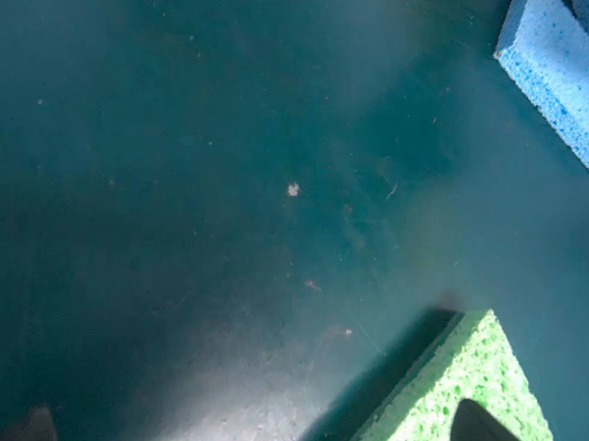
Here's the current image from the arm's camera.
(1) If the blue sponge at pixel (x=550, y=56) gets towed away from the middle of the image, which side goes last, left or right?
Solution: left
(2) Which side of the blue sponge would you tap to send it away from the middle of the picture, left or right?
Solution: left
